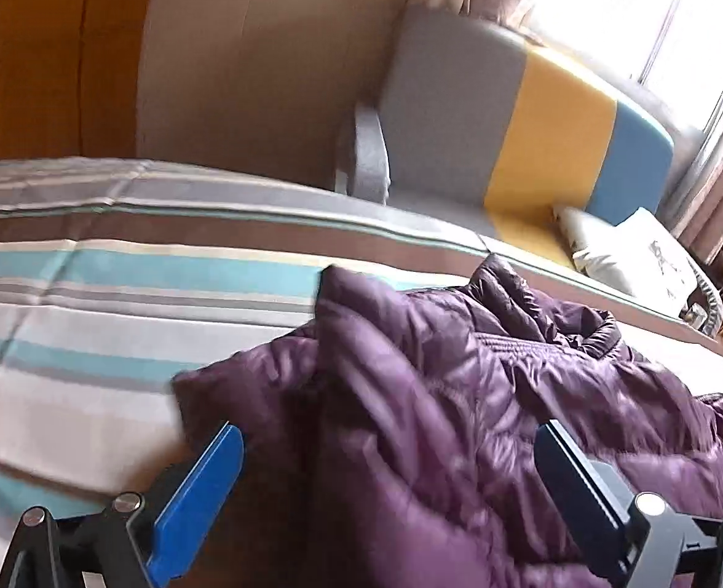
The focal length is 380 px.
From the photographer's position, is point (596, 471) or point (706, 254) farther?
point (706, 254)

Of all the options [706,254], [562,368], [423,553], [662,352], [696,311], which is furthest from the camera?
[706,254]

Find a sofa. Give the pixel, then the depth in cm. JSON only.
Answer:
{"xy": [528, 115], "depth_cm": 92.8}

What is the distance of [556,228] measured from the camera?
1.052m

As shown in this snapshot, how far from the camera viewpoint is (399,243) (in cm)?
39.4

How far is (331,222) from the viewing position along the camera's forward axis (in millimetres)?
386

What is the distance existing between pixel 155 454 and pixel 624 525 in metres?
0.216

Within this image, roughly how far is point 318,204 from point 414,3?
0.869m

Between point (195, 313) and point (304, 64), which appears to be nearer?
point (195, 313)

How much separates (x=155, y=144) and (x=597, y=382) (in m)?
1.665

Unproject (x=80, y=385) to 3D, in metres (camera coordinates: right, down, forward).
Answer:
(-0.184, 0.054, 0.191)

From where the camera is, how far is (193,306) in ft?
0.859

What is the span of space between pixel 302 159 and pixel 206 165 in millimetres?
405

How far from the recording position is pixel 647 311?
48.6cm

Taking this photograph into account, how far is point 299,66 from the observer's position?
1143mm

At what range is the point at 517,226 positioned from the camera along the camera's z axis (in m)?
1.018

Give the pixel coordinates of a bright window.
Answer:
[651,4]

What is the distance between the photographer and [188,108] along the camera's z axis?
1238 millimetres

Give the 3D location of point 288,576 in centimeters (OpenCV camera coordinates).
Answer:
(-3.8, 13.5, 14.4)
